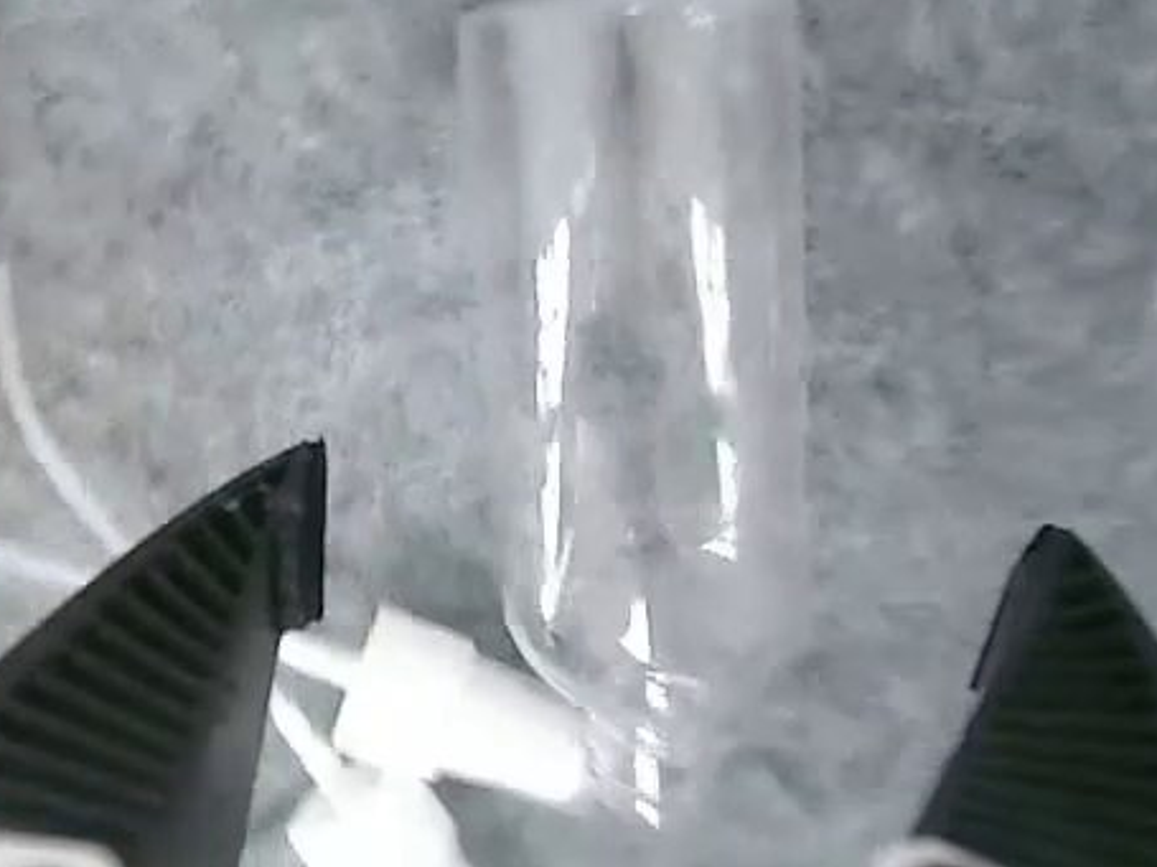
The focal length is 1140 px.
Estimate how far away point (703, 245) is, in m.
0.171
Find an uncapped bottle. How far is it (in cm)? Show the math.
Location: (644, 329)
Opposite edges: (484, 403), (805, 398)
Span in the image = sqrt((805 - 484)^2 + (403 - 398)^2) = 321 px
True span ≈ 4.9 cm
Depth = focal length * true span / span in the image = 1140 * 4.9 / 321 = 17.4 cm
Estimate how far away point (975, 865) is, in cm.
7.6
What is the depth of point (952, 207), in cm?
16.1
